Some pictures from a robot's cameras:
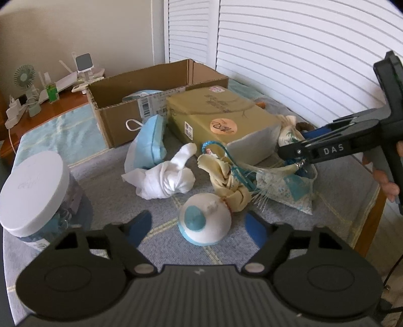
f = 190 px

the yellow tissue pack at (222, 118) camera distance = 8.1 in.
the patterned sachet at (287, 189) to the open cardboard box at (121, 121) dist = 8.8 in.
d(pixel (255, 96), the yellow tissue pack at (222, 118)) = 8.9 in.
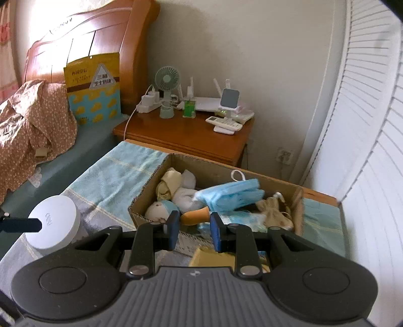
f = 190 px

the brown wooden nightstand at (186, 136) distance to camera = 24.8 in.
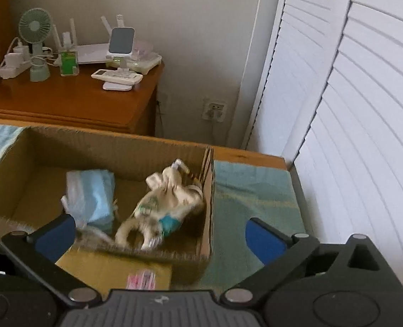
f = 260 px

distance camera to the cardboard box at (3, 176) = 8.9 in.
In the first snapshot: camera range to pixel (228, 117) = 8.2 in.
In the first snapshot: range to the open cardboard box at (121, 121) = 9.2 in.
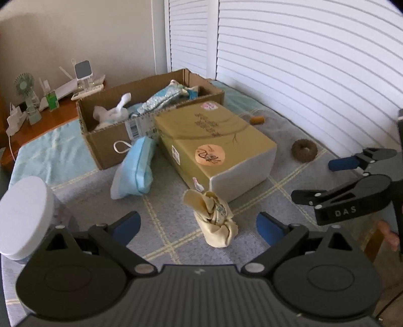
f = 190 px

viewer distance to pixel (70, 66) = 24.7 in.
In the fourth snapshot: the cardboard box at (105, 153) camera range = 9.2 in.
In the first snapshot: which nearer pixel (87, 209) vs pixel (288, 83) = Pixel (87, 209).
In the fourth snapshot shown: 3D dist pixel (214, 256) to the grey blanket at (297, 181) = 6.0 in.
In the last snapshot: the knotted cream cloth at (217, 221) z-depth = 6.5 in.
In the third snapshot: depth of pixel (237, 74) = 34.2 in.
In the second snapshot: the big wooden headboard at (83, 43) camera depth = 30.1 in.
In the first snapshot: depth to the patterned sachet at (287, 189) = 7.3 in.
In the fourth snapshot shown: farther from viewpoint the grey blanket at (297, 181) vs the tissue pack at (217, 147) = The grey blanket.
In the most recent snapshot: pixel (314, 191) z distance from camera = 7.1 in.
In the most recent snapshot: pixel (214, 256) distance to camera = 6.7 in.
